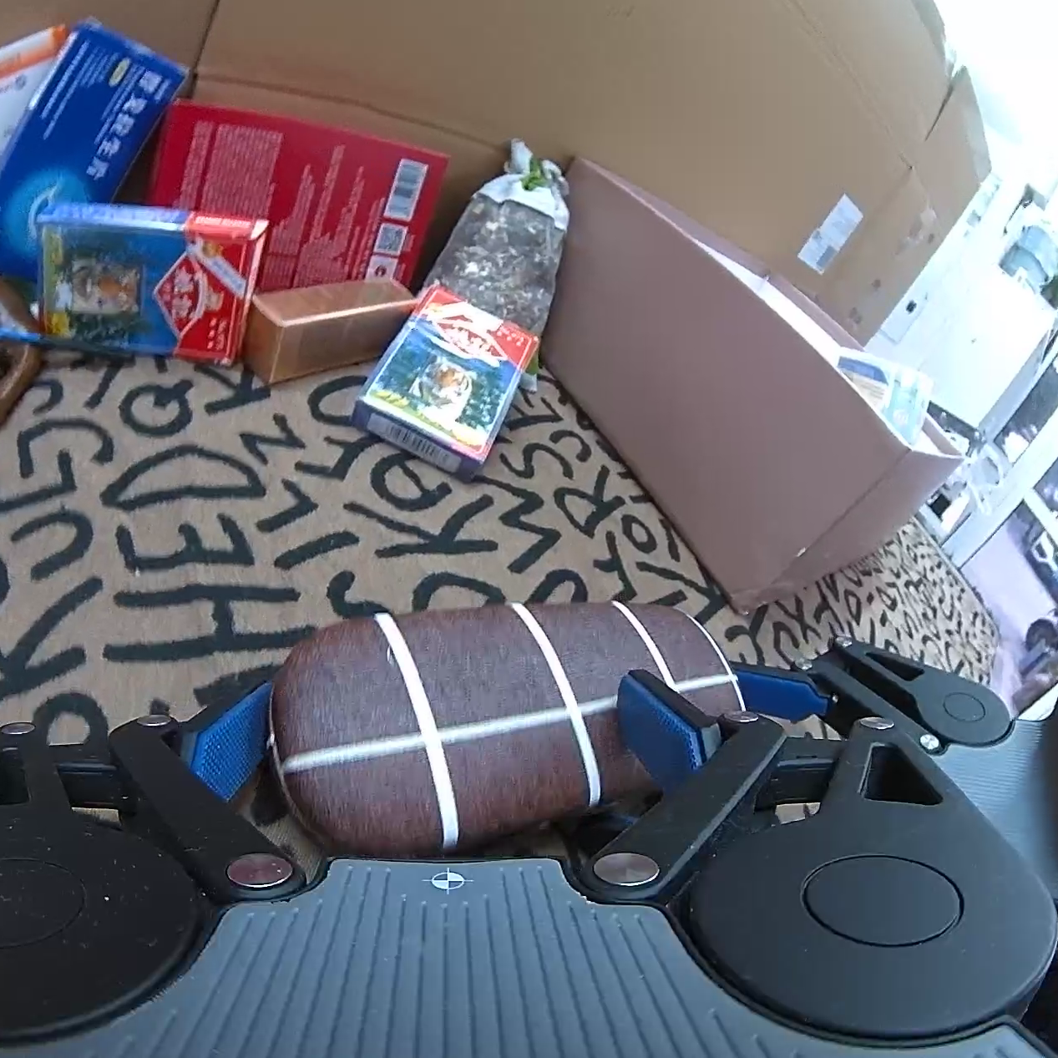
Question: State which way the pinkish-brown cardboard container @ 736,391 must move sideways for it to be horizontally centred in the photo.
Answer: Left.

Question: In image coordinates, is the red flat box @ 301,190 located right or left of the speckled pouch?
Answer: Left.

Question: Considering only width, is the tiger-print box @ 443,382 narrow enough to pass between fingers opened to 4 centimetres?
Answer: No.

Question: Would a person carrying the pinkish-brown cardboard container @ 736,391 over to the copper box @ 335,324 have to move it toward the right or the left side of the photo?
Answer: Left.

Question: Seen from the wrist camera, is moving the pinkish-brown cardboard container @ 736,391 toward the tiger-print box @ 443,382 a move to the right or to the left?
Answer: Left.

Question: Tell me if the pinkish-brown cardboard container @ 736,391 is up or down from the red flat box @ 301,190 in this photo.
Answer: Down.

